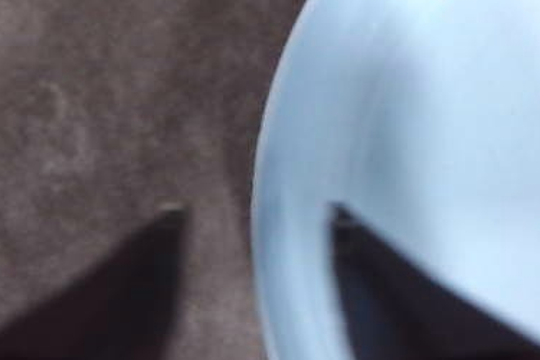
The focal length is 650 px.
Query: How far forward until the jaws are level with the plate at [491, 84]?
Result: About 0.039 metres along the axis.
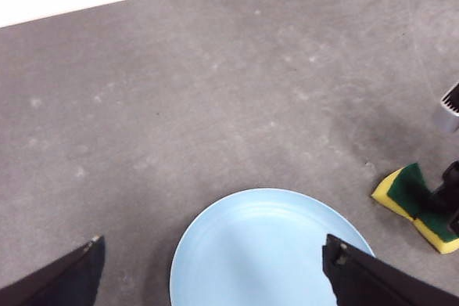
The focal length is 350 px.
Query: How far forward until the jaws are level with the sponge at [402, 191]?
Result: About 0.252 metres along the axis.
